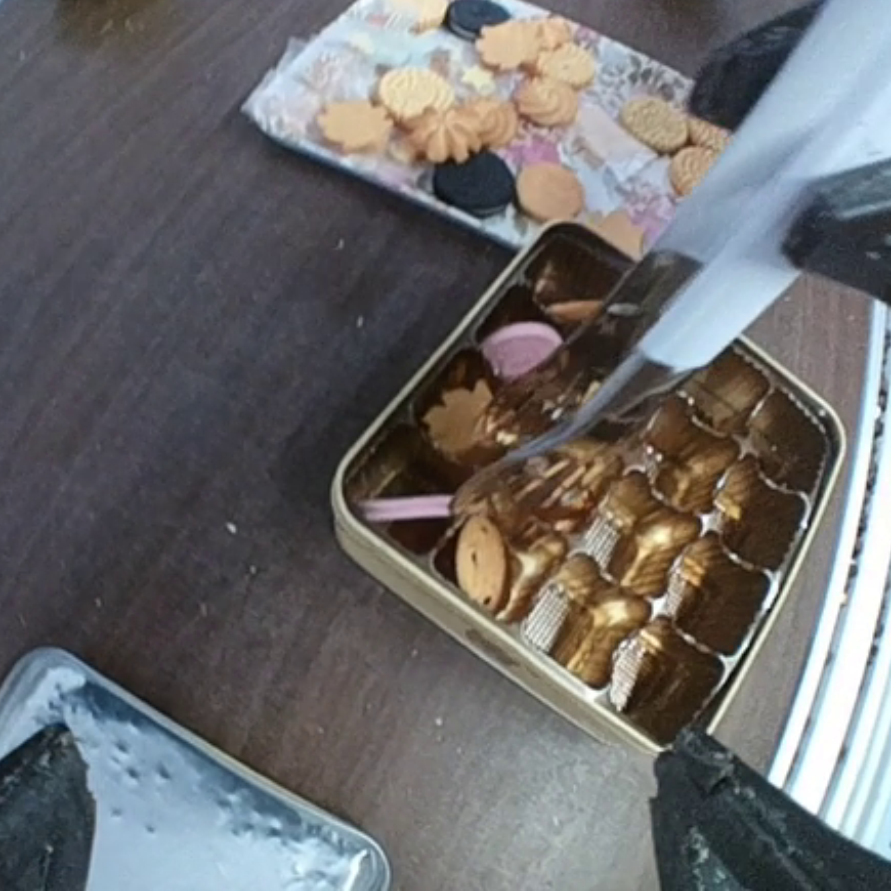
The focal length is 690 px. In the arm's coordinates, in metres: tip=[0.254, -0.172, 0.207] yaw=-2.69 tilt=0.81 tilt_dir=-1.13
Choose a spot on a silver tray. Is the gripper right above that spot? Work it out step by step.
Silver tray: pixel (191, 820)
Where the gripper would land: (364, 719)
Gap right in the image ≈ -0.074 m
Gap up in the image ≈ -0.050 m
Image right, in the arm's axes = (cos(yaw), sin(yaw)) = (cos(-2.69), sin(-2.69)) = (-0.900, -0.436)
Image up, in the arm's axes = (-sin(yaw), cos(yaw)) = (0.436, -0.900)
Move = gap right × image right + gap up × image up = -0.074 × (-0.900, -0.436) + (-0.050) × (0.436, -0.900) = (0.045, 0.077) m
Goal = tip + move = (0.254, -0.172) + (0.045, 0.077) = (0.299, -0.095) m
Length of the move = √(0.045² + 0.077²) = 0.089 m
Lined up (within 0.02 m)? 0.089 ≥ 0.02, so no
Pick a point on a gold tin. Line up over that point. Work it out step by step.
Gold tin: pixel (597, 574)
Where the gripper would land: (364, 719)
Gap right in the image ≈ 0.092 m
Gap up in the image ≈ 0.057 m
Image right, in the arm's axes = (cos(yaw), sin(yaw)) = (cos(-2.69), sin(-2.69)) = (-0.900, -0.436)
Image up, in the arm's axes = (-sin(yaw), cos(yaw)) = (0.436, -0.900)
Move = gap right × image right + gap up × image up = 0.092 × (-0.900, -0.436) + 0.057 × (0.436, -0.900) = (-0.058, -0.091) m
Goal = tip + move = (0.254, -0.172) + (-0.058, -0.091) = (0.196, -0.263) m
Length of the move = √((-0.058)² + (-0.091)²) = 0.108 m
Lined up to begin with (within 0.02 m)? 0.108 ≥ 0.02, so no
